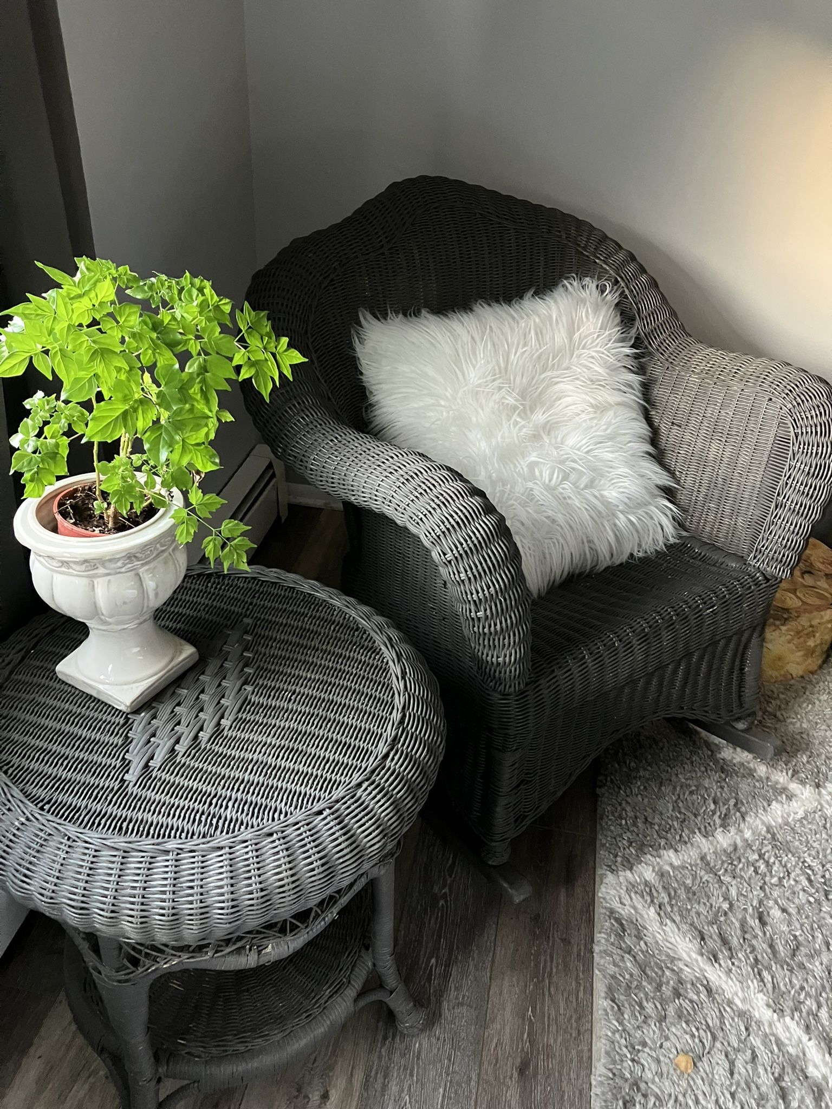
The white faux fur pillow seen at column 530, row 422 sits deeper in the scene than the chair armrest seen at column 430, row 519, by 0.34 metres.
In terms of distance to the camera, between the chair backrest and the table leg seen at column 388, row 959 the larger belongs to the chair backrest.
Looking at pixel column 743, row 801 and the table lower shelf, what sits nearer the lens is the table lower shelf.
Comparing pixel column 660, row 444 and pixel column 153, row 895, the smaller distance from the camera belongs to pixel column 153, row 895.
The camera depth at pixel column 416, row 498 is 1.81 metres.
